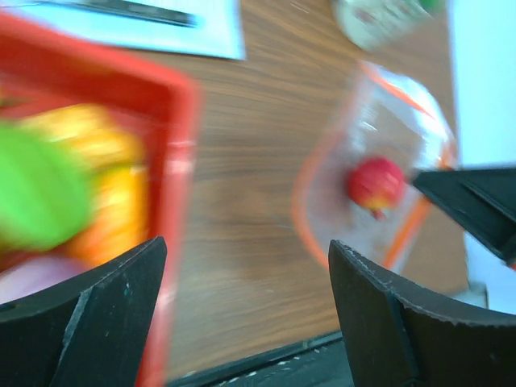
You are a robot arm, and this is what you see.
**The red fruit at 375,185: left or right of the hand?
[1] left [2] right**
2

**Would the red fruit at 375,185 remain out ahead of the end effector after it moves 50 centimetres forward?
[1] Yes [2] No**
2

